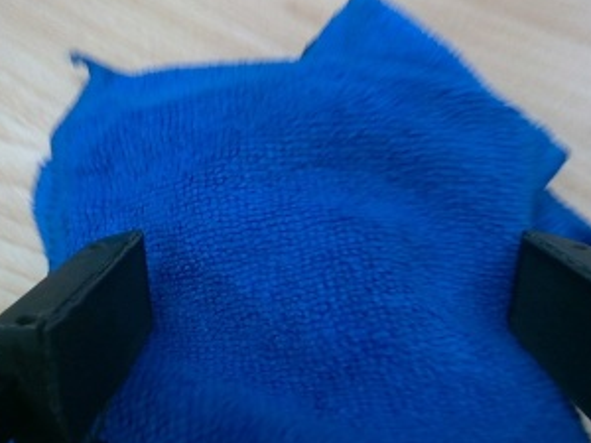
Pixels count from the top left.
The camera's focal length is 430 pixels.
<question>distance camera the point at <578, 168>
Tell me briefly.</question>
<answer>Looks like 137 mm.</answer>
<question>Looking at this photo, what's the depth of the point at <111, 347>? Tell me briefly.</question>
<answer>73 mm.</answer>
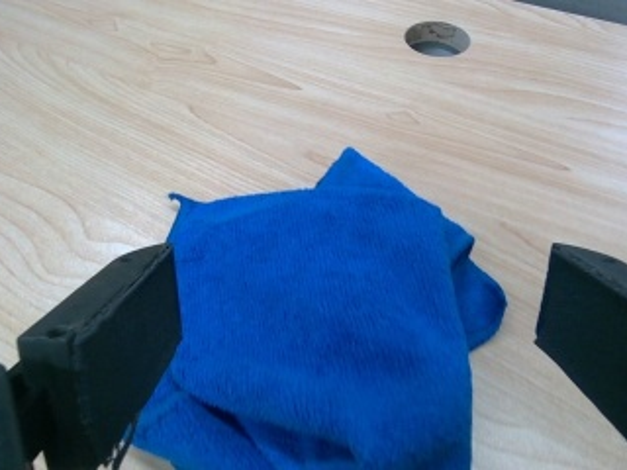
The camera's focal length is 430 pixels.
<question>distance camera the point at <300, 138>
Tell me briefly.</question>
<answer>Looks like 264 mm.</answer>
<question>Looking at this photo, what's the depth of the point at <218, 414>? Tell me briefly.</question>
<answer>152 mm.</answer>
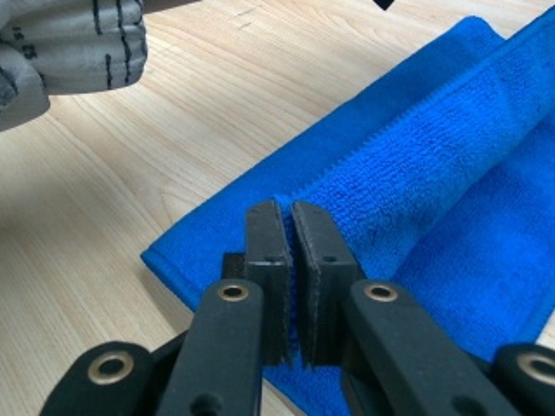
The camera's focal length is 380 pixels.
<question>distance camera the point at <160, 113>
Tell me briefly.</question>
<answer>Looks like 260 mm.</answer>
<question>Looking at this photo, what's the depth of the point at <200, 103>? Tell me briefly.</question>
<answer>267 mm.</answer>
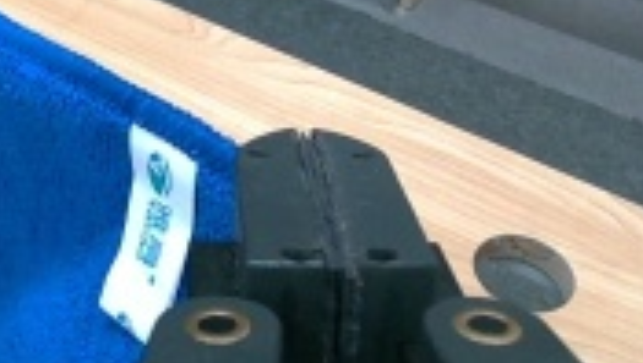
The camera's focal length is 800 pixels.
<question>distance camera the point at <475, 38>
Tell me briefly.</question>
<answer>Looks like 1633 mm.</answer>
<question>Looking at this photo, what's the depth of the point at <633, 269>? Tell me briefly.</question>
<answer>425 mm.</answer>
